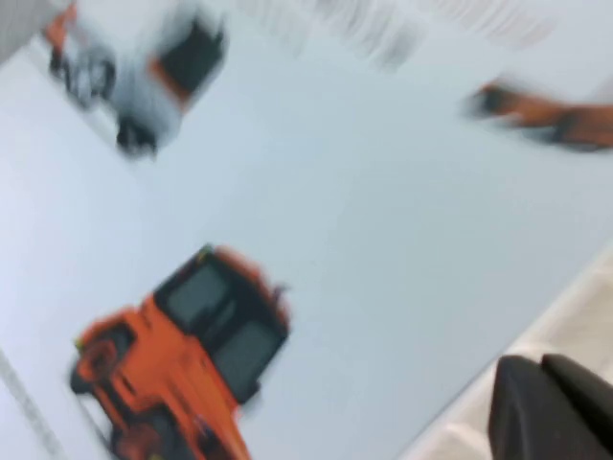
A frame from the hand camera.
Query: For this image, determine the depth of the book @ (x=383, y=240). Give it in cm. Round it.
Result: About 22 cm.
Query: Distance of the spot at (x=60, y=350) from camera < 33 cm? Answer yes or no.
Result: Yes.
Query: Find the depth of the spot at (x=392, y=79). Give it in cm. Round it.
Result: About 23 cm.
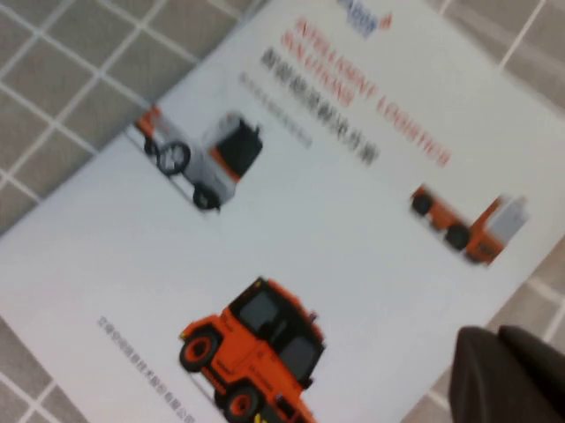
Query: For this image, determine the depth of the book @ (x=318, y=229). Give it in cm. Round it.
Result: About 29 cm.
Query: Distance of the spot at (x=38, y=315) from camera < 19 cm? Answer yes or no.
Result: No.
Query: Find the depth of the spot at (x=418, y=121). Give it in cm. Round it.
Result: About 31 cm.
